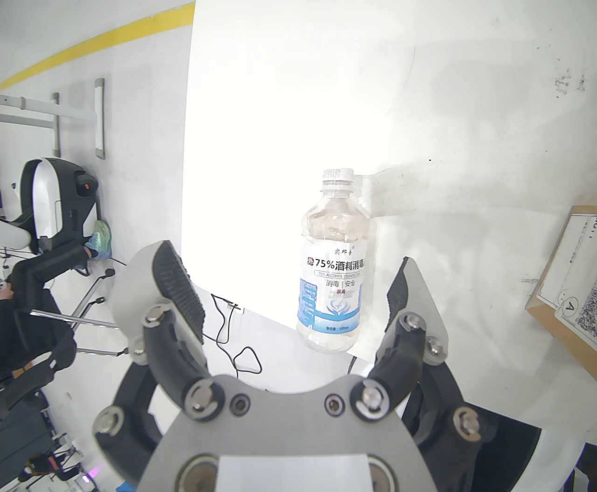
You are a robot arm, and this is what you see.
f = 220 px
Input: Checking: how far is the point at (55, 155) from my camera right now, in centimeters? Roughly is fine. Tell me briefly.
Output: From the lens, the point at (55, 155) is about 160 centimeters away.
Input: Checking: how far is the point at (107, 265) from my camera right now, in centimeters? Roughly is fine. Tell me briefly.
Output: From the lens, the point at (107, 265) is about 160 centimeters away.
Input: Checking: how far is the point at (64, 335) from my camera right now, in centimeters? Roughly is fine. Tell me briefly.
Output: From the lens, the point at (64, 335) is about 115 centimeters away.
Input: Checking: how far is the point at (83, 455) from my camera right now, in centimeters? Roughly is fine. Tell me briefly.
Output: From the lens, the point at (83, 455) is about 309 centimeters away.
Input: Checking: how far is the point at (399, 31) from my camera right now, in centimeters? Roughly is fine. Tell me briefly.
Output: From the lens, the point at (399, 31) is about 19 centimeters away.
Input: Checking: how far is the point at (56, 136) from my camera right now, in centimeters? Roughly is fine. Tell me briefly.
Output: From the lens, the point at (56, 136) is about 157 centimeters away.
